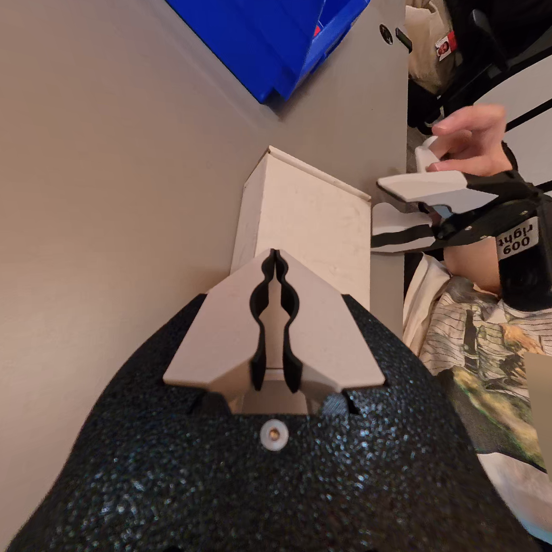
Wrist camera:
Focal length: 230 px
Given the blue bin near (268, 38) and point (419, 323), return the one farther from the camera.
point (419, 323)
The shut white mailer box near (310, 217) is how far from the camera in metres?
approximately 0.177 meters
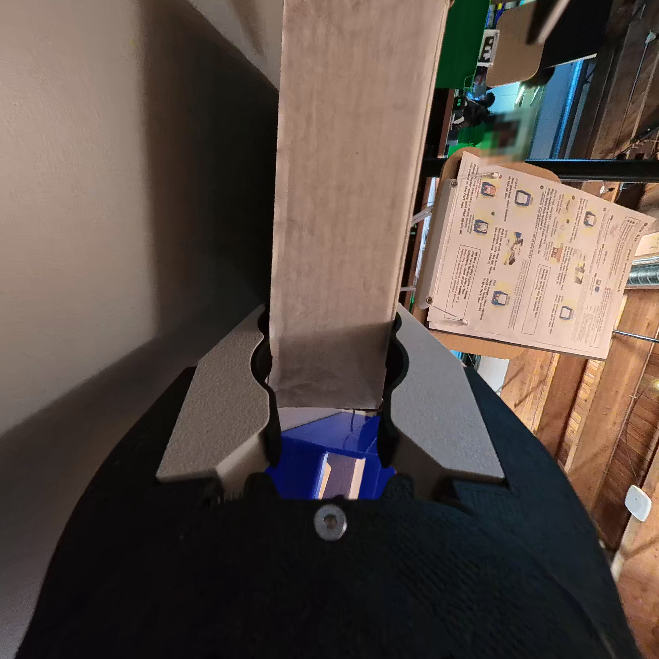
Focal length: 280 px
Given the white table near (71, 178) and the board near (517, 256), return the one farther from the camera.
the board
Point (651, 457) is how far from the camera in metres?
approximately 3.066 meters
